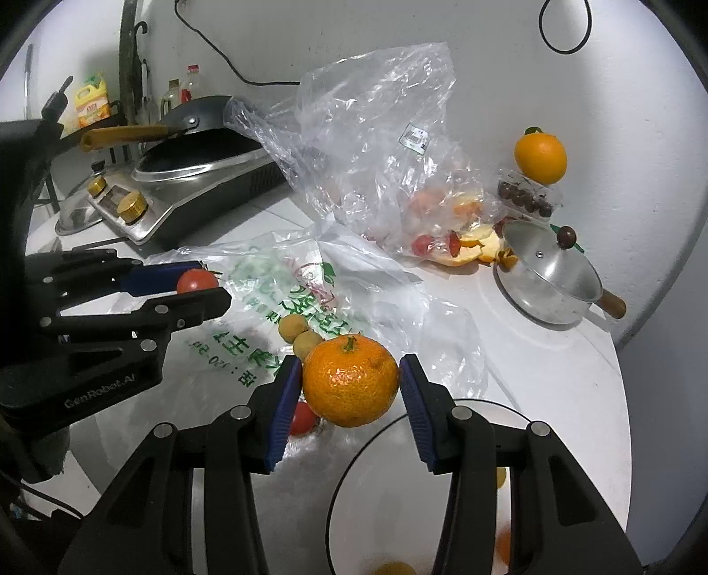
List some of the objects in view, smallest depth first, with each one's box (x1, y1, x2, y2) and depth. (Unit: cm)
- small brown longan fruit: [293, 331, 324, 362]; 21.3 cm
- small brown longan fruit: [278, 314, 308, 344]; 22.5 cm
- clear plastic bag: [96, 216, 486, 575]; 25.2 cm
- clear plastic bag: [224, 43, 501, 259]; 27.3 cm
- silver pot with lid: [496, 220, 627, 325]; 27.6 cm
- black frying pan: [80, 96, 230, 152]; 36.4 cm
- clear plastic fruit container: [497, 169, 563, 223]; 37.9 cm
- glass bottle with red cap: [180, 65, 204, 104]; 49.1 cm

